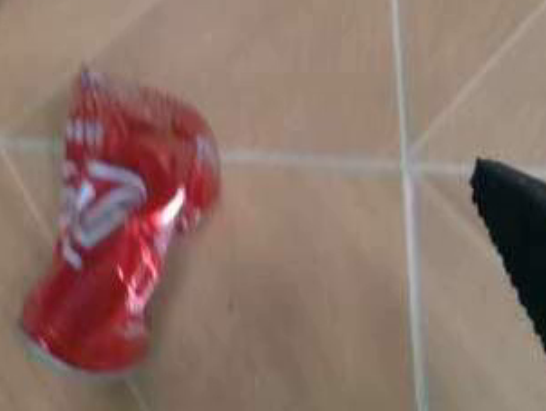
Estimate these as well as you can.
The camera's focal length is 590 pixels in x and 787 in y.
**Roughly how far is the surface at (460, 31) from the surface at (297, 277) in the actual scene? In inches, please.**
About 5.2 in.

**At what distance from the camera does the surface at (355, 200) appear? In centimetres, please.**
About 27.9 cm.

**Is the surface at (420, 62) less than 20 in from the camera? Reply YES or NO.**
YES.

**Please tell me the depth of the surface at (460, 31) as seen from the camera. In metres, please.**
About 0.314 m.

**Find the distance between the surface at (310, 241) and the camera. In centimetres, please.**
About 27.1 cm.

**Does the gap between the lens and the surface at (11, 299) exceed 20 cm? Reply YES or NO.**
YES.

